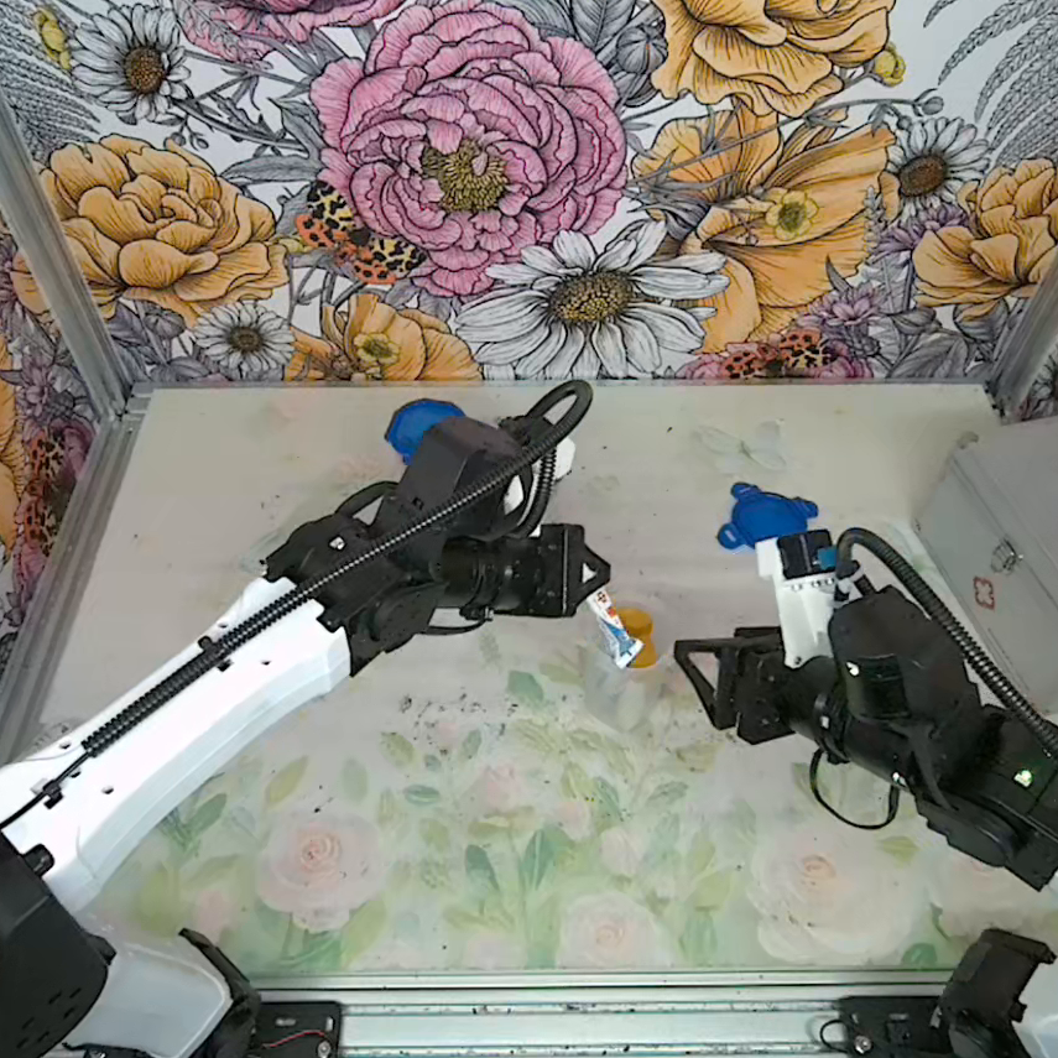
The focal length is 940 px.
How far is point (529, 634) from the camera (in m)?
1.009
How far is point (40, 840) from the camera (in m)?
0.417
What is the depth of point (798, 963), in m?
0.802
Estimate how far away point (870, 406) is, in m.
1.255
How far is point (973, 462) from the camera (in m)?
0.962
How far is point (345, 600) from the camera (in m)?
0.518
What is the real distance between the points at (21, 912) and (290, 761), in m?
0.534
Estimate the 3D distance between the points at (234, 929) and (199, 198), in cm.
75.8
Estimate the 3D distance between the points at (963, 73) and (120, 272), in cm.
96.6
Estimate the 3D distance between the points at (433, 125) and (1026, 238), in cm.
70.1
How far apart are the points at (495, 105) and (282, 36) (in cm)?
22.0
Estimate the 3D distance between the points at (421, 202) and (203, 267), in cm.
28.5
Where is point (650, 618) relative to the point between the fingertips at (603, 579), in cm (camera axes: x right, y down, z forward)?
5.4, 5.0, 12.6
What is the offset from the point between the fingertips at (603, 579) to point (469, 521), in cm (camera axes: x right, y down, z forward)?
-9.7, -5.5, -15.9
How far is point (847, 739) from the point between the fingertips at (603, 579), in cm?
22.2
